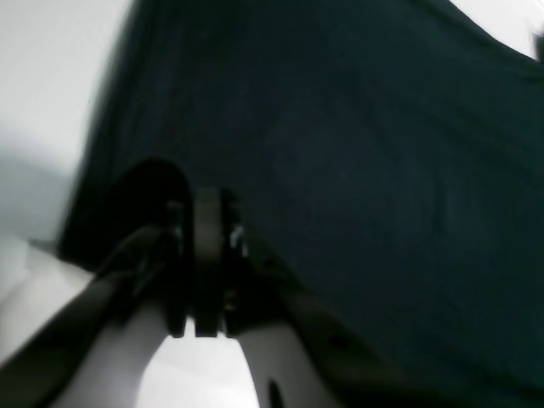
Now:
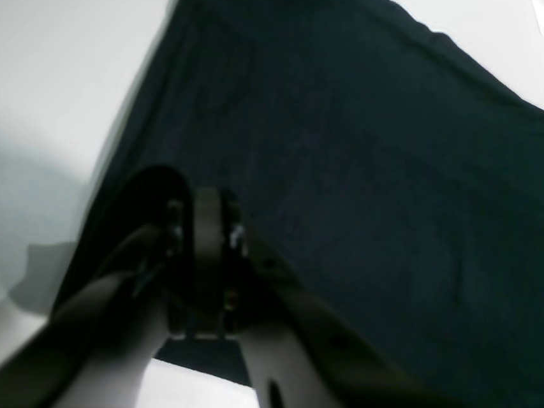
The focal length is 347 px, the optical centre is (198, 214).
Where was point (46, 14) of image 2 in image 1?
out of view
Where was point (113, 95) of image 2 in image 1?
[116, 23]
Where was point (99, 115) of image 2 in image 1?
[102, 40]
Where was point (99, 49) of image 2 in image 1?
out of view
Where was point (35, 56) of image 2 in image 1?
out of view
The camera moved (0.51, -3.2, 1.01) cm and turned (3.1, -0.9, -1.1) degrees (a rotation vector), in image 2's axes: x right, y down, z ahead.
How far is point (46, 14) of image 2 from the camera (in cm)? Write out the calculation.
Same point in image 1: out of view, so can't triangulate
Estimated depth ≈ 17.7 cm
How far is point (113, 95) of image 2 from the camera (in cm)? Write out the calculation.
Same point in image 1: (116, 23)
Lens distortion: small
With the camera's turn undone = (116, 23) rotated by (-3.1, 0.9, 1.1) degrees = (127, 46)
Parallax in y = 46 − 95 = -49 px
Pixels from centre = 46 − 214 = -168 px
Depth = (focal length × move down − pixels from centre × move ahead) / parallax = (347 × (-3.2) − (-168) × 1.01) / (-49) = (-1110.4 − (-169.68)) / (-49) = -940.72 / (-49) = 19.2 cm
